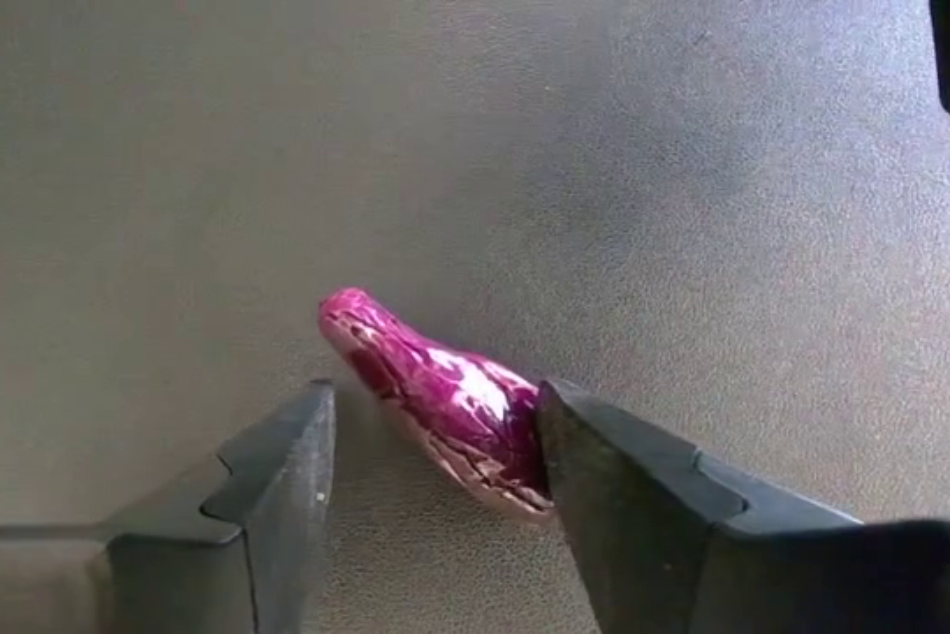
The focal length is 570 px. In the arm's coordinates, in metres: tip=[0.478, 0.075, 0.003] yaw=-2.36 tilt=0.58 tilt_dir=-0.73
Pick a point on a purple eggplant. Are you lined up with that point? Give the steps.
Purple eggplant: pixel (460, 398)
Going straight down, the gripper lands at: (452, 411)
Gap right in the picture: about 0.001 m
Gap up in the picture: about 0.001 m
Picture right, in the arm's axes = (cos(yaw), sin(yaw)) = (cos(-2.36), sin(-2.36)) = (-0.710, -0.704)
Picture up, in the arm's axes = (-sin(yaw), cos(yaw)) = (0.704, -0.710)
Move = gap right * picture right + gap up * picture up = 0.001 * (-0.710, -0.704) + 0.001 * (0.704, -0.710) = (0.000, -0.001) m
Goal = tip + move = (0.478, 0.075) + (0.000, -0.001) = (0.478, 0.074) m
Length of the move = sqrt(0.000^2 + (-0.001)^2) = 0.001 m
Lined up (within 0.02 m)? 0.001 < 0.02, so yes
